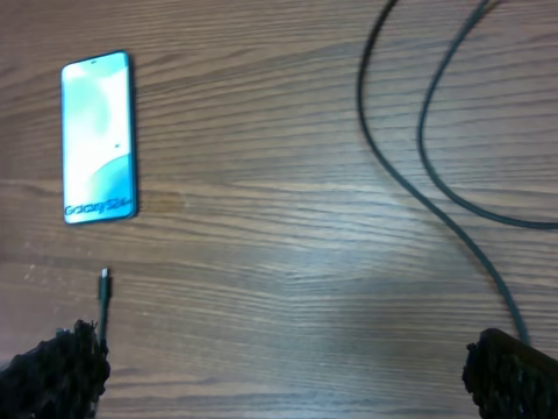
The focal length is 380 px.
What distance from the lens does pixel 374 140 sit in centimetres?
29.8

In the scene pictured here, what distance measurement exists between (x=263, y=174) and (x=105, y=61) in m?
0.190

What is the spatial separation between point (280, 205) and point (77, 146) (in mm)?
204

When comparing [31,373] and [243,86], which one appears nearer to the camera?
[31,373]

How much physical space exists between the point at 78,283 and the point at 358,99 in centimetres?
29.9

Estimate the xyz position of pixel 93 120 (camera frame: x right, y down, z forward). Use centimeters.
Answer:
(-17.3, -8.3, 35.7)

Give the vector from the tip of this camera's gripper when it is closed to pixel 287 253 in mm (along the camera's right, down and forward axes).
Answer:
(4, 1, 212)

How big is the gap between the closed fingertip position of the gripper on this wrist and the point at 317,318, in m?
0.209

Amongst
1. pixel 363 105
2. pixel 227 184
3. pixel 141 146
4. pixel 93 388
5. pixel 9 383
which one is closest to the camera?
pixel 9 383

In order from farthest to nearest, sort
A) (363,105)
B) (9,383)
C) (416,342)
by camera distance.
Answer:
1. (363,105)
2. (416,342)
3. (9,383)

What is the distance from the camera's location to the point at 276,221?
0.312 meters

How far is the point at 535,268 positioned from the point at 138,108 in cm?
35.4

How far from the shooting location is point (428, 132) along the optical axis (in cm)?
28.7

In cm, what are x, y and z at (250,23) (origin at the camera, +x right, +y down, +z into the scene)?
(-2.5, -16.5, 33.5)

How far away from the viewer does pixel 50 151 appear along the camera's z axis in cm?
37.6

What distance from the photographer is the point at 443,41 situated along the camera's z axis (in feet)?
0.954

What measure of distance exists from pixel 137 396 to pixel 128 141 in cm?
22.3

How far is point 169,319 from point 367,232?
0.184 metres

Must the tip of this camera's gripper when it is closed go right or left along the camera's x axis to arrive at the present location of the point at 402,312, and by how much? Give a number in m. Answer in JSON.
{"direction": "right", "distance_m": 0.090}

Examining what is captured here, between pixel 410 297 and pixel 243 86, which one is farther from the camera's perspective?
pixel 243 86

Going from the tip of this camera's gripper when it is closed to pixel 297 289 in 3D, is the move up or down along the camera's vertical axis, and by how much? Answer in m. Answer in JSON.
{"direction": "down", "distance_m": 0.029}

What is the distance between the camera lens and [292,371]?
29.7cm

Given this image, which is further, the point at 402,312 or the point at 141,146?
the point at 141,146

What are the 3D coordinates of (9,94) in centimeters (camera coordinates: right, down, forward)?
(-27.7, -11.8, 39.6)

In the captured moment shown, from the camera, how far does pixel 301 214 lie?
0.307 m

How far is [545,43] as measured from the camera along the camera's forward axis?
10.70 inches

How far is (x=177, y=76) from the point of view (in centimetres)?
34.8
